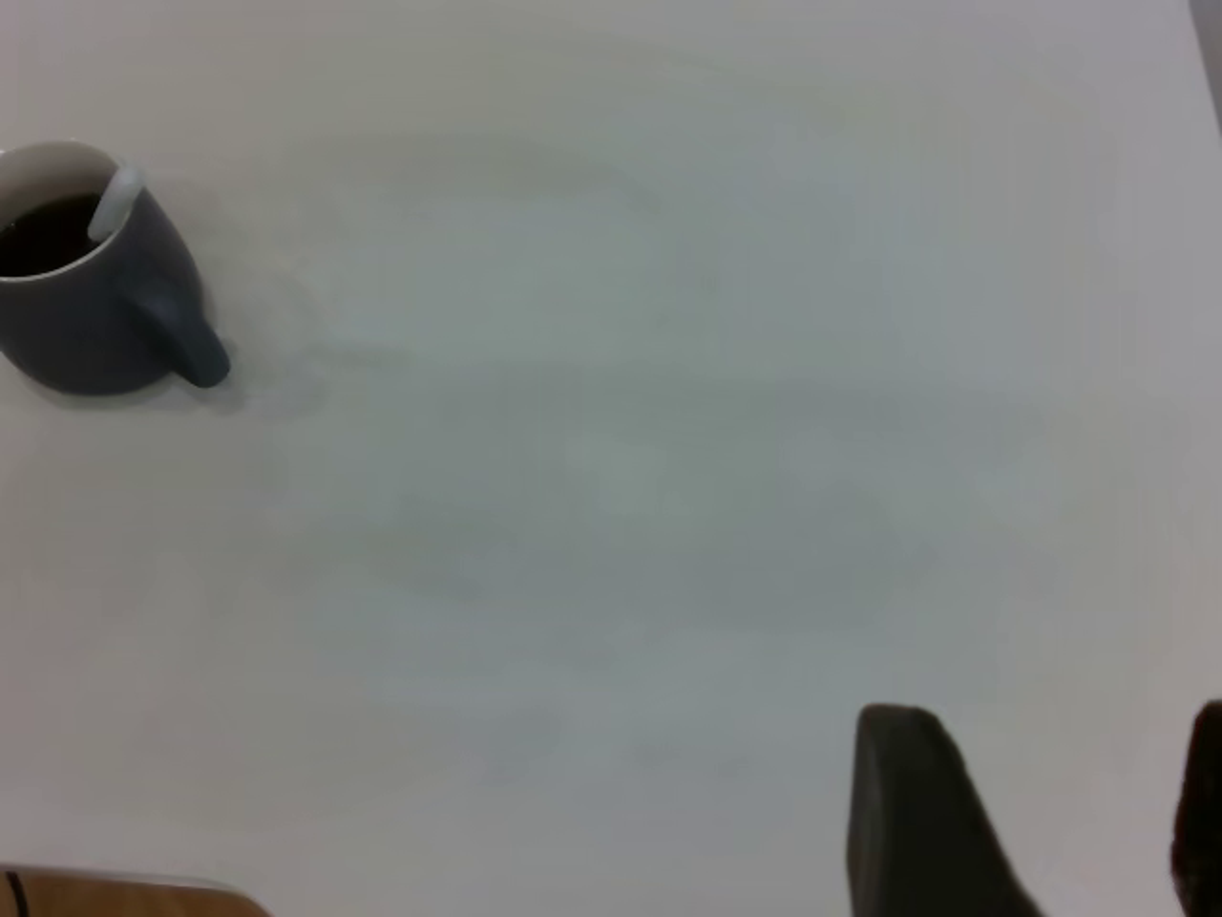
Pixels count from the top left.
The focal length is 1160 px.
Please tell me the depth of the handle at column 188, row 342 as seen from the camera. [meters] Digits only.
0.505
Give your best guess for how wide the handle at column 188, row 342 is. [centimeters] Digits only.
2.3
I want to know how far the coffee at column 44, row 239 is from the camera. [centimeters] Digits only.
49.7
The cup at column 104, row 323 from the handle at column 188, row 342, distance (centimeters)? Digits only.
3.4
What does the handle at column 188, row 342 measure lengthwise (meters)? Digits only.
0.056
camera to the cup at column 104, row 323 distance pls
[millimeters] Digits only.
493
